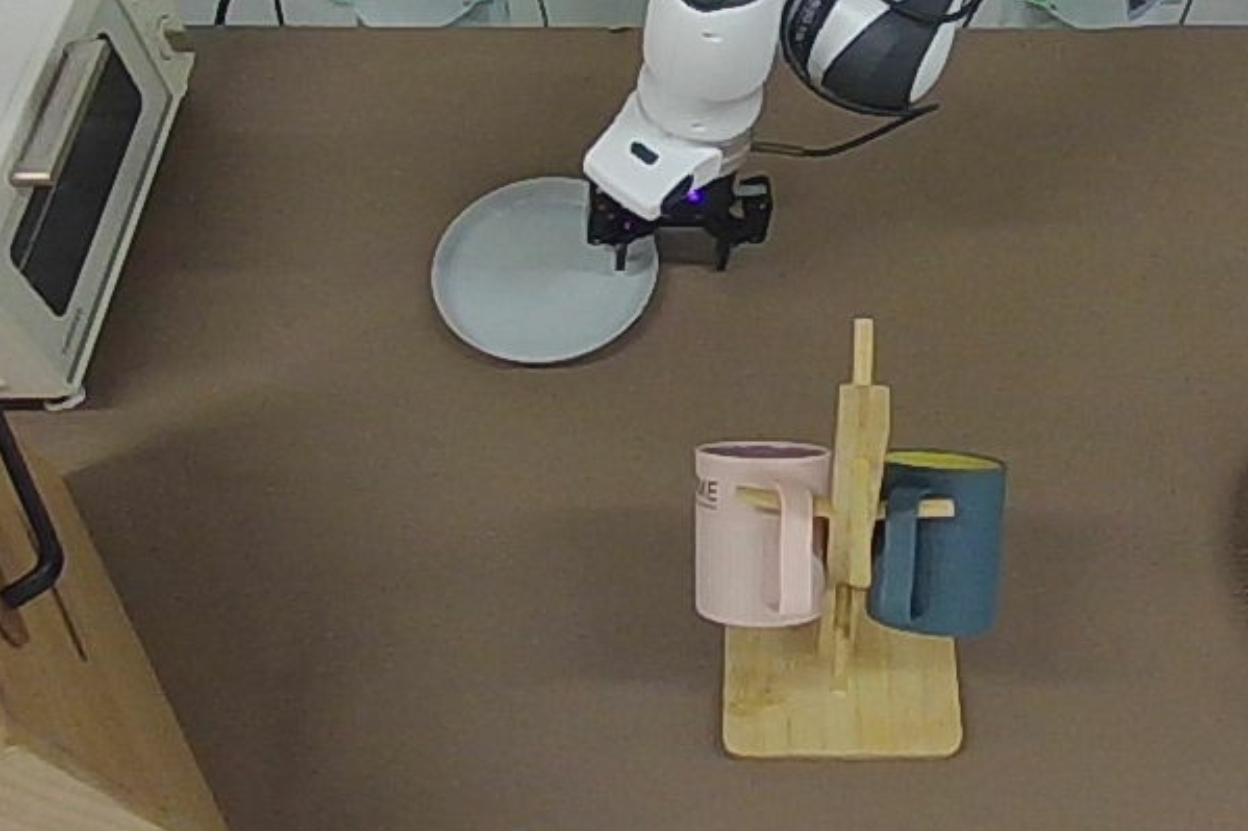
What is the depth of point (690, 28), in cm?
79.4
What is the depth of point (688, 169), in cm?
88.3
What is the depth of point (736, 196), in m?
1.006
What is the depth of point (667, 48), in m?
0.817
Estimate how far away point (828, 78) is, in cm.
87.0
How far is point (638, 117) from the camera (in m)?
0.893
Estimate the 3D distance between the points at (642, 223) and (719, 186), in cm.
8.8
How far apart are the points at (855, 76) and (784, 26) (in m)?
0.061
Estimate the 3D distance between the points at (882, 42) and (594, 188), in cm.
27.3
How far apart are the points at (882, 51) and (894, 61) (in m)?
0.011
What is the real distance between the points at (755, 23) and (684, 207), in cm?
19.9
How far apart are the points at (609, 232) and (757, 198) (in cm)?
12.3
